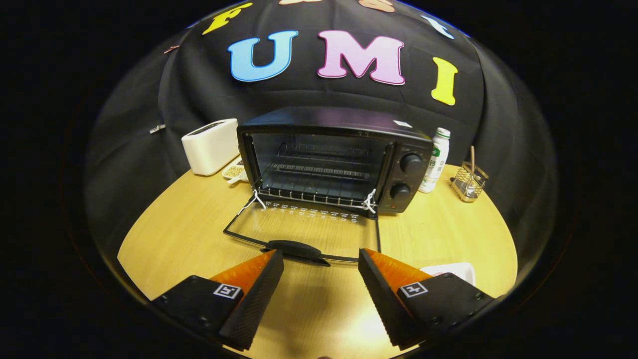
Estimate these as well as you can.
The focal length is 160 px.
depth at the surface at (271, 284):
9.9 cm.
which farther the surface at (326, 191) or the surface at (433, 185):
The surface at (433, 185).
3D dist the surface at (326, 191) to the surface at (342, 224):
8.1 cm.
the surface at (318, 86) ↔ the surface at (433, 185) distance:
56.8 cm.
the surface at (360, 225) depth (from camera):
30.9 cm.
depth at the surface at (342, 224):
31.2 cm.
